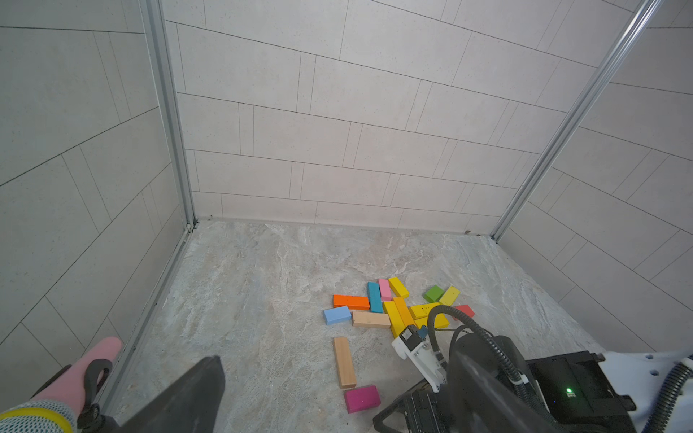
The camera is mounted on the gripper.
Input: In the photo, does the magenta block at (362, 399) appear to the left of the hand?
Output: Nope.
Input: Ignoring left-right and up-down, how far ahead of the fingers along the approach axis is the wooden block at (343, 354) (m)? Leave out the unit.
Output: 0.255
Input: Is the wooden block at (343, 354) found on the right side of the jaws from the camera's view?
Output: Yep.
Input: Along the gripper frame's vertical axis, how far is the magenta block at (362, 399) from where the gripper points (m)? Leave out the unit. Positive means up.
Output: -0.349
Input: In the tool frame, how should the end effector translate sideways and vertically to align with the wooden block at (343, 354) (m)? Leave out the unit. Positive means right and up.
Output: [0.013, -0.331]
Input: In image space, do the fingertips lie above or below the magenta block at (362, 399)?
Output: Above.
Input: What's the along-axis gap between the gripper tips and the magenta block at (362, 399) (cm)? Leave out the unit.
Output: 18.6
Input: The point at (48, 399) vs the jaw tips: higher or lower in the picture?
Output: Lower.
